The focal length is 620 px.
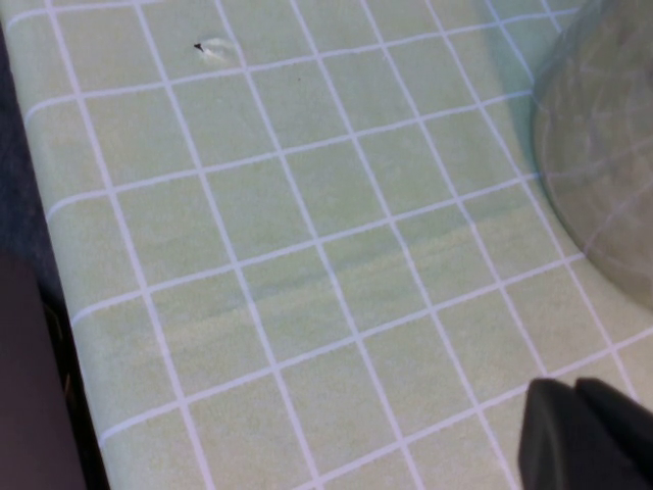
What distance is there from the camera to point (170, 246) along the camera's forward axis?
0.27 meters

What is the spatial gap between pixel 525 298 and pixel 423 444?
0.295 feet

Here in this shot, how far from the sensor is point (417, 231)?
304 mm

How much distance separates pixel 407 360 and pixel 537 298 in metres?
0.08

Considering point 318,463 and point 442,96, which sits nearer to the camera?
point 318,463

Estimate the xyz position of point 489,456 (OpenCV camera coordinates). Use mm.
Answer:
(73, 88, 276)

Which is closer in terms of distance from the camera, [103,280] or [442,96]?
[103,280]

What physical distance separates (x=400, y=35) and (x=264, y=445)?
8.89 inches

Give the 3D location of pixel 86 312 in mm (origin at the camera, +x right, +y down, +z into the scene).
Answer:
(-98, 22, 255)

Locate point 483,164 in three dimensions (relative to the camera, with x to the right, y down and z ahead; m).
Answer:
(0.083, -0.049, 0.326)

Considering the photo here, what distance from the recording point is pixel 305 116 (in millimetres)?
309

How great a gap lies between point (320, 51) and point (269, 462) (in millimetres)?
205

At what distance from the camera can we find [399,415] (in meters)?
0.27

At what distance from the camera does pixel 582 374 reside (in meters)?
0.30

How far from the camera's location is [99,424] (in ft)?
0.80

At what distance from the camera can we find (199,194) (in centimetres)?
28.3

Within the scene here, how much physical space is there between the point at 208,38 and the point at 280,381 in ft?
0.57

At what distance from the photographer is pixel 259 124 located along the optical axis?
30.2cm

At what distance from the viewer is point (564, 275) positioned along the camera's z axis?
315 mm

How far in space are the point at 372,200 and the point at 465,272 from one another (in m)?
0.06
